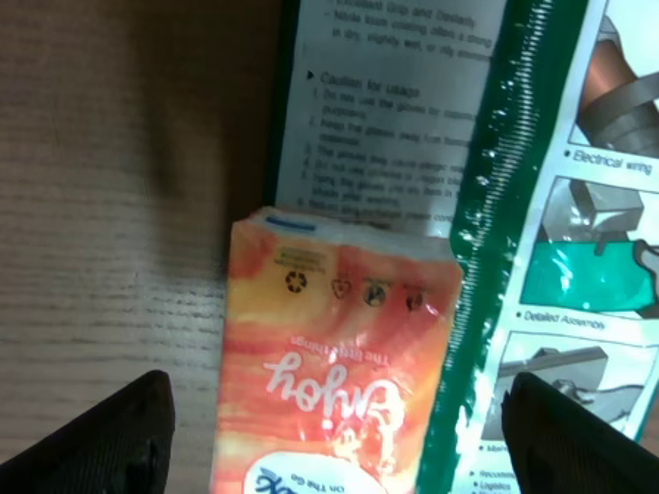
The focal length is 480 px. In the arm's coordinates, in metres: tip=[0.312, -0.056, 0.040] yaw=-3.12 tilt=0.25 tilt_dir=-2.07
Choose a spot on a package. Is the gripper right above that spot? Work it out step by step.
Package: pixel (343, 290)
Going straight down, the gripper lands at: (324, 372)
Error right in the image ≈ 0.004 m
Error up in the image ≈ 0.019 m
Image right, in the arm's axes = (cos(yaw), sin(yaw)) = (cos(-3.12), sin(-3.12)) = (-1.000, -0.022)
Image up, in the arm's axes = (-sin(yaw), cos(yaw)) = (0.022, -1.000)
Move = error right × image right + error up × image up = 0.004 × (-1.000, -0.022) + 0.019 × (0.022, -1.000) = (-0.004, -0.019) m
Target = tip + move = (0.312, -0.056) + (-0.004, -0.019) = (0.308, -0.075) m
Length of the move = √((-0.004)² + (-0.019)²) = 0.019 m
Lined up (within 0.02 m)? 0.019 < 0.02, so yes
